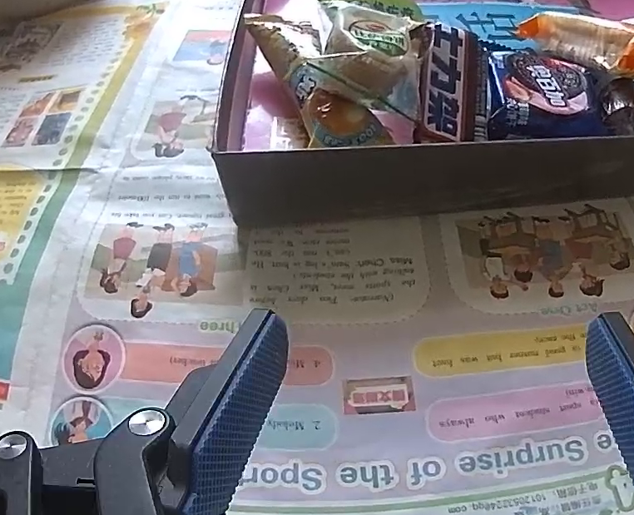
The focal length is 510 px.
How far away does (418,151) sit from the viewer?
17.7 cm

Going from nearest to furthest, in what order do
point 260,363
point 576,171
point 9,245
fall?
1. point 260,363
2. point 576,171
3. point 9,245

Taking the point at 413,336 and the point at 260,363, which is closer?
the point at 260,363

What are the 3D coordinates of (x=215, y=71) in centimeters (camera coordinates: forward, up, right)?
(28.3, 10.4, -6.3)

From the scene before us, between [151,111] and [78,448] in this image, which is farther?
[151,111]

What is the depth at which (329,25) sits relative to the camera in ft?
0.659

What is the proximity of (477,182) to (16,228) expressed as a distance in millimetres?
213

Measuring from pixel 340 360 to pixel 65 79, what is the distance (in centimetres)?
25.8

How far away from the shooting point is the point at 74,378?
0.574 ft

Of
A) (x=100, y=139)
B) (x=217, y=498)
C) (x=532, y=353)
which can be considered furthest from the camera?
(x=100, y=139)

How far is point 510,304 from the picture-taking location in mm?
180

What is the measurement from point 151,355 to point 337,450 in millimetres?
74

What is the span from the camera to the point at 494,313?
0.587 feet

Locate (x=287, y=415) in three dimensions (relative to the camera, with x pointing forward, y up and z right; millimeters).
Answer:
(164, -52, -11)

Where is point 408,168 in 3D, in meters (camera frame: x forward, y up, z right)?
(0.185, 0.033, 0.033)

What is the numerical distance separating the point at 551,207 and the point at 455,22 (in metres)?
0.147

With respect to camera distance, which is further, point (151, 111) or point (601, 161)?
point (151, 111)

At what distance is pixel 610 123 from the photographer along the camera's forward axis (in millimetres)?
195

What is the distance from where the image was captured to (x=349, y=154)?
0.178m

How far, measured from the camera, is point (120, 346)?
18.2 cm

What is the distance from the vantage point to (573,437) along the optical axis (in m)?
0.147

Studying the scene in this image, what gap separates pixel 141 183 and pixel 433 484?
0.581 feet

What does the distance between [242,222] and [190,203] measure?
0.030 meters
